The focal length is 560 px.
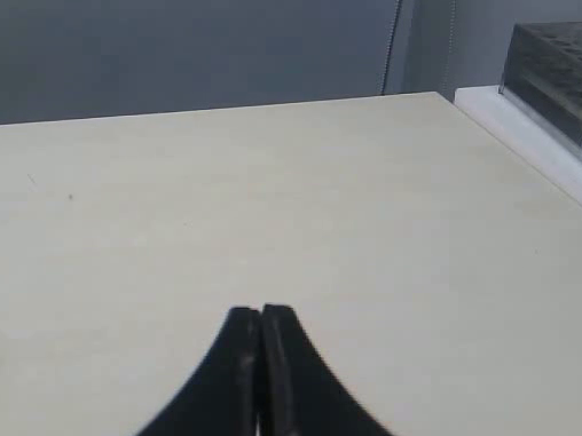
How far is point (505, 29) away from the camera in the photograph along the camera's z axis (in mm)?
854

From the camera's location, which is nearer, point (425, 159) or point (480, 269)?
point (480, 269)

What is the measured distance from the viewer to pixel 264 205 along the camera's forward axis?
50.7cm

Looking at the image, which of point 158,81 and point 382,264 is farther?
point 158,81

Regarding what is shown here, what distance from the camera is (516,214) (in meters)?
0.504

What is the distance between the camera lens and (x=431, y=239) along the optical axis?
47.1 centimetres

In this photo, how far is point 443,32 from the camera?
99.1 cm

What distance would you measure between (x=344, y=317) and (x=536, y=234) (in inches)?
7.69

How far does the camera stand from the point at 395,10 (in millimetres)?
957

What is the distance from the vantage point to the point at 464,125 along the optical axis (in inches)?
25.62

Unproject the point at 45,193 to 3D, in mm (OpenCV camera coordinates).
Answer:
(-226, -22, 512)

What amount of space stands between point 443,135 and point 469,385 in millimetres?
342

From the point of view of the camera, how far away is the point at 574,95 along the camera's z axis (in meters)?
0.568

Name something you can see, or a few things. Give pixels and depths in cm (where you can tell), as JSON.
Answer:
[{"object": "grey wall", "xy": [152, 25], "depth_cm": 85.7}, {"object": "clear plastic rack", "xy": [575, 65]}]

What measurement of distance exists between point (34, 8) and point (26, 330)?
60.9 centimetres

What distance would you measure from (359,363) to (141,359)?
0.451 ft

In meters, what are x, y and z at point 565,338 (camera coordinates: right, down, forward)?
(0.179, 0.078, 0.385)

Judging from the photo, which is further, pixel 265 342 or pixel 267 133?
pixel 267 133
